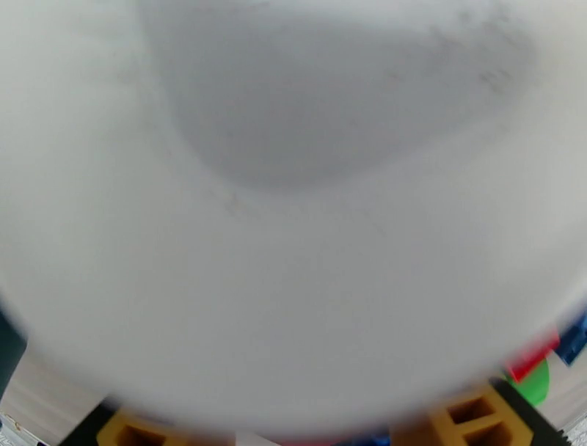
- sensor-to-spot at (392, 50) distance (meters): 0.076
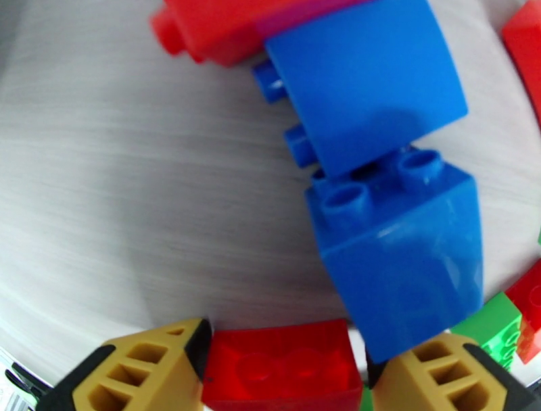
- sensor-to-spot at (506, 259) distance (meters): 0.087
